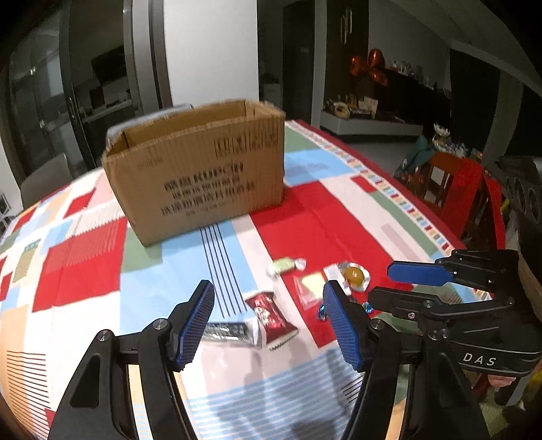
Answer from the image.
Input: Does the gap between the lens and the surface at <255, 395> exceed 26 cm?
Output: No
Input: Which sits closer to the camera, the surface at <275, 284> or the surface at <430, 160>, in this frame?
Output: The surface at <275, 284>
Input: Give me the depth of the surface at <236, 282>. [centimetres]
Output: 23.9 cm
Input: At what distance from the camera does the surface at <170, 253> appear? [centimetres]
Output: 26.8 cm
Input: The surface at <160, 152> or the surface at <192, 306>: which one is farther away from the camera?
Output: The surface at <160, 152>
Input: How far is it from the surface at <430, 160> over to the surface at <160, 152>? [centimetres]
Output: 67.2 cm
Input: Estimate the true distance between the surface at <275, 284> and the surface at <236, 282>. [centimetres]
Output: 4.5 cm
